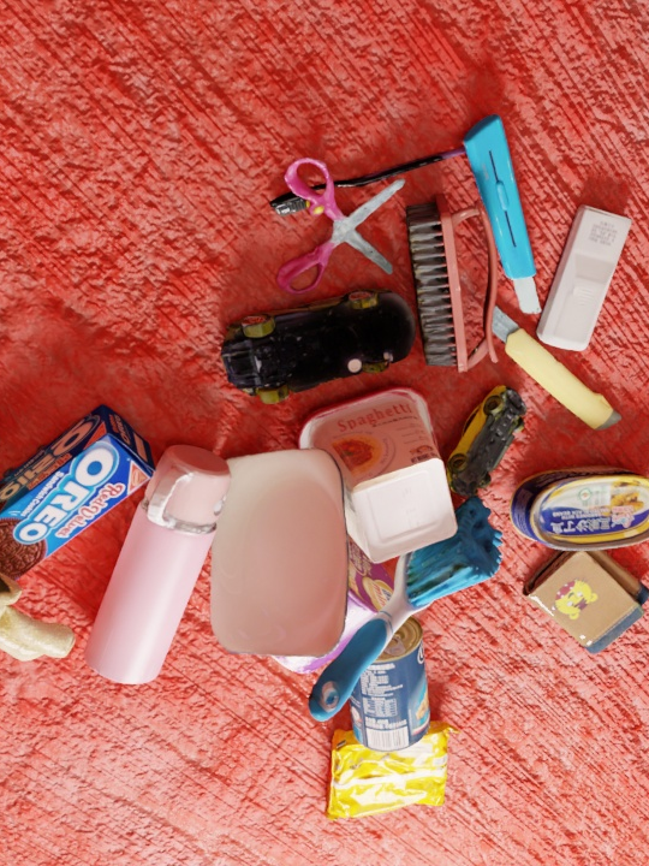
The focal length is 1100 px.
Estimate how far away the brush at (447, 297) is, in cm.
90.1
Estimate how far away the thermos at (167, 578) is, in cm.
89.7
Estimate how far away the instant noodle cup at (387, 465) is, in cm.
91.3
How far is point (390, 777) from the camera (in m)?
1.071
